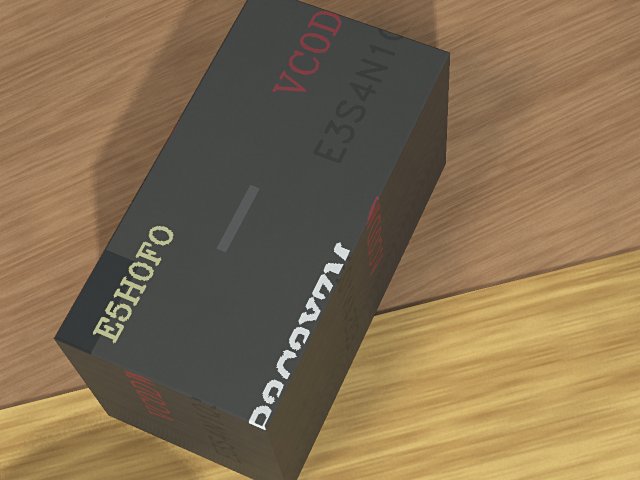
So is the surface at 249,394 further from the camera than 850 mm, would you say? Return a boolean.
False
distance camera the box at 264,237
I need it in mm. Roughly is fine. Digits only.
385
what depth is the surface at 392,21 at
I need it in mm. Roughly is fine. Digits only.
508
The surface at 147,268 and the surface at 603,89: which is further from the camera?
surface at 603,89
